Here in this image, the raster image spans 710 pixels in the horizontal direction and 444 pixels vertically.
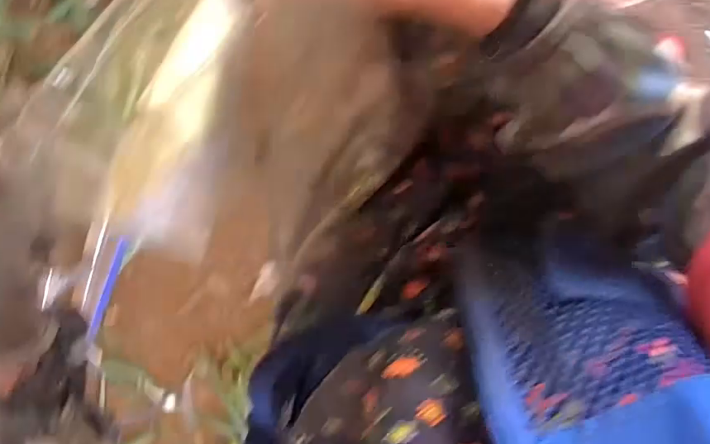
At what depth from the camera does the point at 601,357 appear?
202mm

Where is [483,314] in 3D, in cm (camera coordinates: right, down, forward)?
(6.5, 4.7, 24.8)

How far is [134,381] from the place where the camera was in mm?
894

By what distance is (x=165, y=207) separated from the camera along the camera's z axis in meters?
0.404

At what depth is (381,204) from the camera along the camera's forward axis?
393 mm

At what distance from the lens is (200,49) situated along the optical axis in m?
0.319

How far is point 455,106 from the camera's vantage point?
1.422 feet

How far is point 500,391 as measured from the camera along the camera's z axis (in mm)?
202

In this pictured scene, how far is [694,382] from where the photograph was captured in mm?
173

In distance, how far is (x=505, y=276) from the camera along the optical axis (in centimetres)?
27.4
